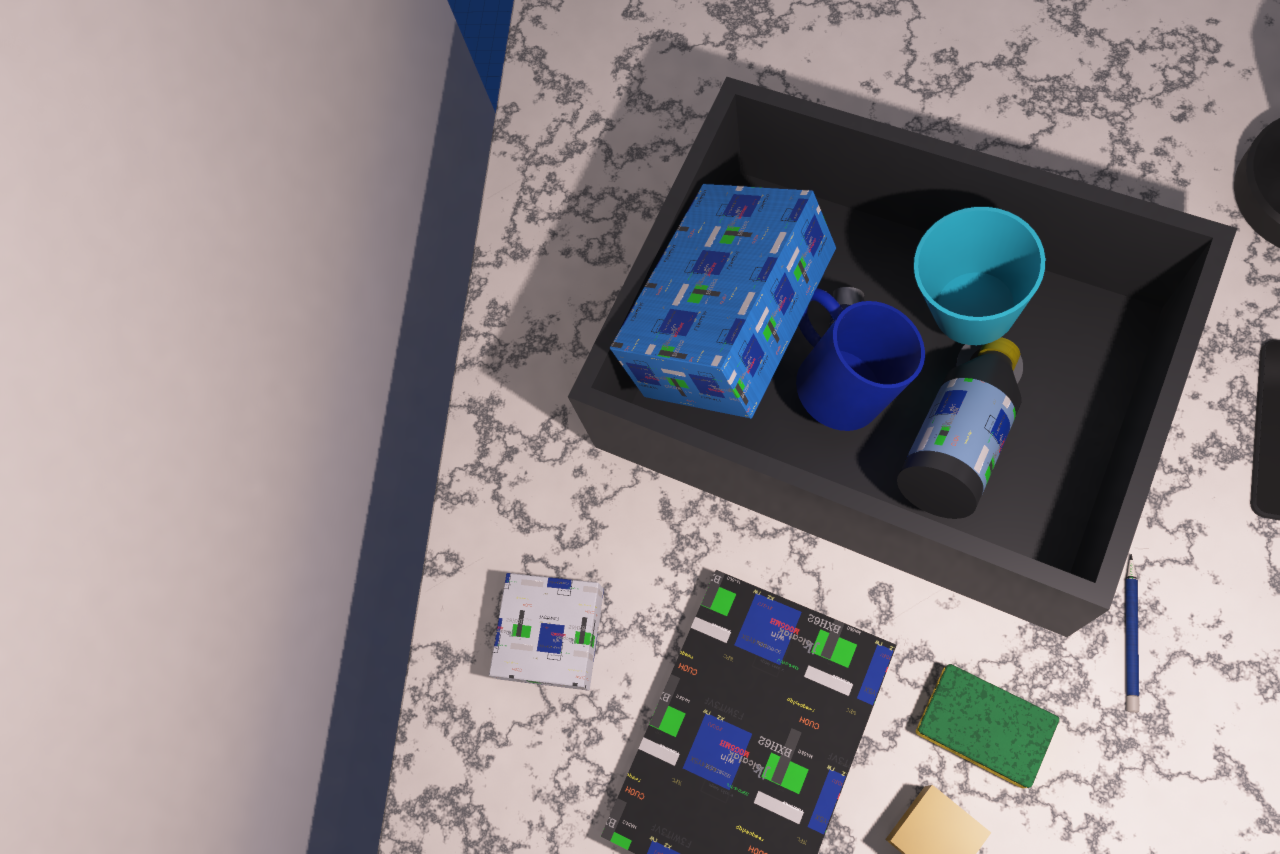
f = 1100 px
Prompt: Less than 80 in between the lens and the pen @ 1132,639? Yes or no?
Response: yes

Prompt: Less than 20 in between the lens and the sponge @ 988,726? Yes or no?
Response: no

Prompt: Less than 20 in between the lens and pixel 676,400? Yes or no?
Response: no

